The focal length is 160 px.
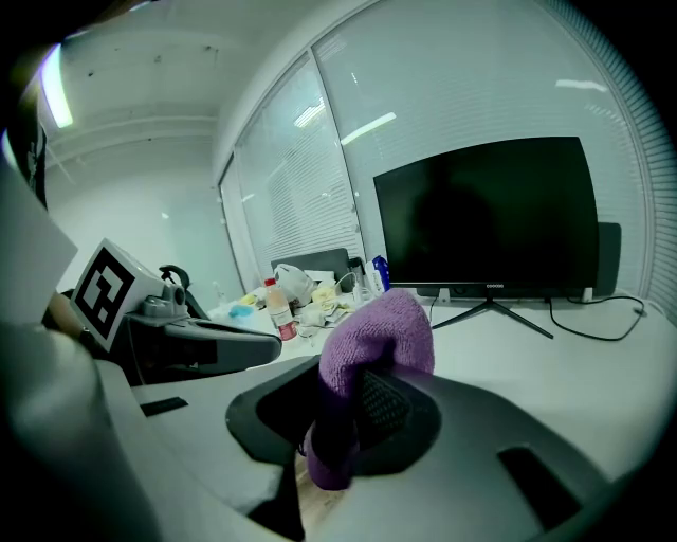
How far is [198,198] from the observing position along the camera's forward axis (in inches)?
66.62

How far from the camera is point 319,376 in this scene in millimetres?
86

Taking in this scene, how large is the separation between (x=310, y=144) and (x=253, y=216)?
2.871 feet

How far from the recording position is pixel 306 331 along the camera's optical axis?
0.53 meters

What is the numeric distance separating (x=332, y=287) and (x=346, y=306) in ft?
0.53

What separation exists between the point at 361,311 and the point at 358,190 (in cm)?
68.7

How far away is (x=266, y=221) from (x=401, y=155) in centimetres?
107.6

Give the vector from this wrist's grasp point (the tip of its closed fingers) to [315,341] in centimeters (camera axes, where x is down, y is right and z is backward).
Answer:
(15.6, -6.5, -37.7)

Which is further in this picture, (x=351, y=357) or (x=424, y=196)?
(x=424, y=196)

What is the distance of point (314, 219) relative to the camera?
0.85 meters

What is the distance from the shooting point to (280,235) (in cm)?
110.0

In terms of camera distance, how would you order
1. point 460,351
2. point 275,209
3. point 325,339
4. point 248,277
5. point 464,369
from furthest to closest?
point 248,277 > point 275,209 > point 325,339 > point 460,351 > point 464,369

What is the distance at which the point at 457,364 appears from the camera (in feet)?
0.87

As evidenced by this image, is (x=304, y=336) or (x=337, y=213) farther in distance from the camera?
(x=337, y=213)

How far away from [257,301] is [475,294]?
110.0cm

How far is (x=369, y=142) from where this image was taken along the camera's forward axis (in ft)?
1.79

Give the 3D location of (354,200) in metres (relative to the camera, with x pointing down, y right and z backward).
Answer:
(-0.333, 0.074, -0.670)

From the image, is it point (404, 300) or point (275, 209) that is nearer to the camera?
point (404, 300)

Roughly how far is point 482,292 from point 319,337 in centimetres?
55.9

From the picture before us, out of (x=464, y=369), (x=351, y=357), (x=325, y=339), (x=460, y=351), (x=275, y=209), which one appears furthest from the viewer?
(x=275, y=209)

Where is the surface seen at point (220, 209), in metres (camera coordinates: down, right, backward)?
(-0.963, -1.706, -1.912)

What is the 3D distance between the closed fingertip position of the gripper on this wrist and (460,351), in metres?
0.36

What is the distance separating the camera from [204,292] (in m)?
1.80

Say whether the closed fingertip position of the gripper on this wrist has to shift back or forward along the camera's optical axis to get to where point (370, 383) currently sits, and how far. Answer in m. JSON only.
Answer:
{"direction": "back", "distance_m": 0.031}

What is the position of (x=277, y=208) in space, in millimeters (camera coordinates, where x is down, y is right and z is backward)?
(-477, -429, -1041)

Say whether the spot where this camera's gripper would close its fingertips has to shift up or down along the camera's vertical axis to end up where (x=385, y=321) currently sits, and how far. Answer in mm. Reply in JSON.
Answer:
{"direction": "up", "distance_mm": 27}

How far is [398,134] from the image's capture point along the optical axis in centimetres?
47.0
